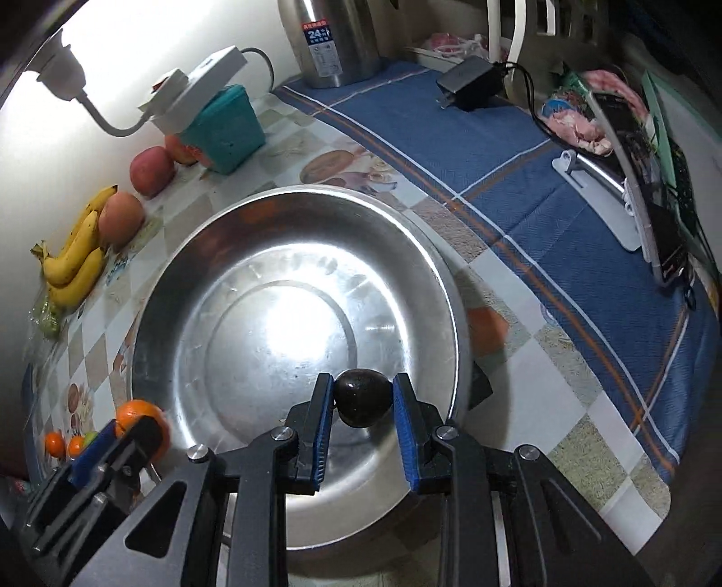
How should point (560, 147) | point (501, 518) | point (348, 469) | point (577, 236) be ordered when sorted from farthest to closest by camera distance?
point (560, 147), point (577, 236), point (348, 469), point (501, 518)

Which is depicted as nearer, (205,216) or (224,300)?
(224,300)

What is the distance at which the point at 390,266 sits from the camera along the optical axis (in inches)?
6.41

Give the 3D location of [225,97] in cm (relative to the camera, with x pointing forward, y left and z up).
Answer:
(19.1, 13.4, 21.3)

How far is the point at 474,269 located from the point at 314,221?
0.11 m

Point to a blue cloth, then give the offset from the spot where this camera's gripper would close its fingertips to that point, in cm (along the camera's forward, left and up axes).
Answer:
(564,217), offset (3.5, -15.9, 10.9)

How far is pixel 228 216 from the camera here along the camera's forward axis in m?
0.18

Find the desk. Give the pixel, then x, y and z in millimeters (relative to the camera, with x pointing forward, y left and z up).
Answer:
[587,407], at (117, -137, -58)

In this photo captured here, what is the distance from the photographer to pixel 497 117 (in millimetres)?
220

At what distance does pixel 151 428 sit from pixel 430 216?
0.715 ft

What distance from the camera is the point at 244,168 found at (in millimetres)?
256

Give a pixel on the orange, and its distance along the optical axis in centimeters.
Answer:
(136,413), 10.4 centimeters

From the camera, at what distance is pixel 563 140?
171mm

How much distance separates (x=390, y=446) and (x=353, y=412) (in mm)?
40

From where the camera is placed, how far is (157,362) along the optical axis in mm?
170

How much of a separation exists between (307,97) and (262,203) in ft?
0.82

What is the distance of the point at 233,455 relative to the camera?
0.07 meters

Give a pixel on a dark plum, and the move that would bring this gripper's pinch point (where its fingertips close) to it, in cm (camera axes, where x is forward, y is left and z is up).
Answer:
(362,398), offset (-1.7, 0.0, 0.0)

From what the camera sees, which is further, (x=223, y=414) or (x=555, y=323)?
(x=223, y=414)

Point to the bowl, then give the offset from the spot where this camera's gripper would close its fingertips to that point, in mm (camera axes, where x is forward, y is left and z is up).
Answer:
(190, 253), offset (56, 134, 81)

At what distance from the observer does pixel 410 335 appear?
0.15 meters

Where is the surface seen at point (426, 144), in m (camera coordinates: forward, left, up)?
(0.215, -0.061, 0.151)
